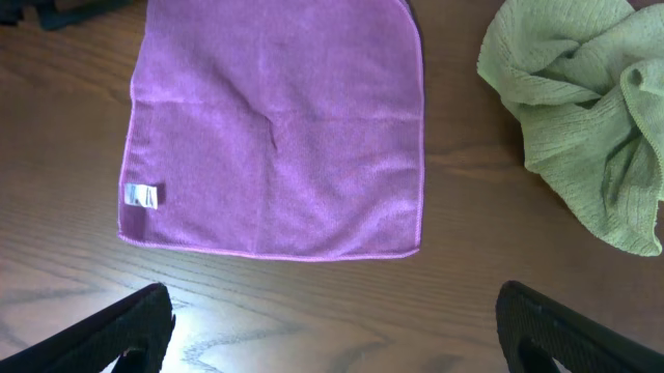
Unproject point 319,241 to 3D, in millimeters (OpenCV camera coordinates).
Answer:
(-10, 56, 331)

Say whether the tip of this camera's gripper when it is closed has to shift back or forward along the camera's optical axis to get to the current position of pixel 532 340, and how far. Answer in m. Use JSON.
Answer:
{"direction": "back", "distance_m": 0.019}

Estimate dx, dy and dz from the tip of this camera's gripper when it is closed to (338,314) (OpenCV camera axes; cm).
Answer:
(1.0, 9.3, 23.6)

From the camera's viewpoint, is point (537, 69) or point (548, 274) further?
point (548, 274)

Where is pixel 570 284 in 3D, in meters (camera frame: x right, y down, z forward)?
(0.250, 0.103, 0.346)

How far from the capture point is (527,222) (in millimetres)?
348

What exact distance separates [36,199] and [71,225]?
0.041m

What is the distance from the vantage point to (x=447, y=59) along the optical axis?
35.6cm

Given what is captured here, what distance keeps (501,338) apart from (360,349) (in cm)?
26.6

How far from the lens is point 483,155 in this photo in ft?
1.150

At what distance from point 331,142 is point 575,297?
0.981 feet

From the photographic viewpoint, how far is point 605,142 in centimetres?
32.3

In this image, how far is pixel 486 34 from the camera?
1.144 ft

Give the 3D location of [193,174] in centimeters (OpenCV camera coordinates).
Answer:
(-13.3, -1.0, 33.0)

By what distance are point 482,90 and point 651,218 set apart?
0.187m

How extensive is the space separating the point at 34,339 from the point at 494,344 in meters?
0.443

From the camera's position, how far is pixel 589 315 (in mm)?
345

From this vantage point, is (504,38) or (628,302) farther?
(628,302)

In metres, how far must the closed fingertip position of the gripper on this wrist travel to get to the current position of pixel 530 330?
0.050

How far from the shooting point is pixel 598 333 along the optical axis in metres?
0.065

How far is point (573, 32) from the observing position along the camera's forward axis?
340mm

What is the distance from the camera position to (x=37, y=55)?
33.2cm

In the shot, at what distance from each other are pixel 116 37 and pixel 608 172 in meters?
0.513

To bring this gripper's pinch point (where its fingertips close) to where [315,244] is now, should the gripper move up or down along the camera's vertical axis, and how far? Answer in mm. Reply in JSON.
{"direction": "down", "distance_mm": 23}
